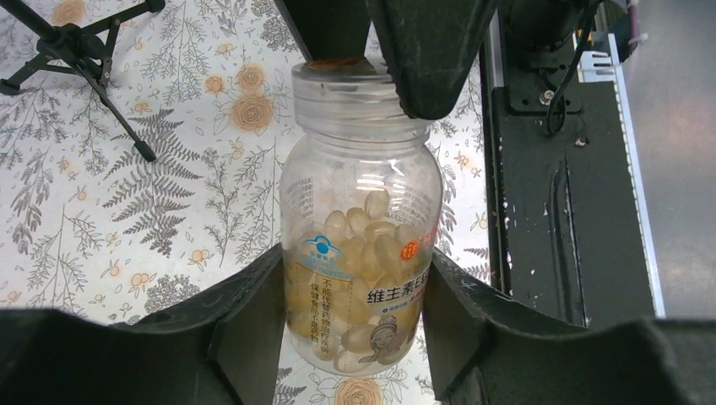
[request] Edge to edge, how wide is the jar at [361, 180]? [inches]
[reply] Approximately 1.8 in.
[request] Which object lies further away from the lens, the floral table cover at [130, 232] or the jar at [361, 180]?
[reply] The floral table cover.
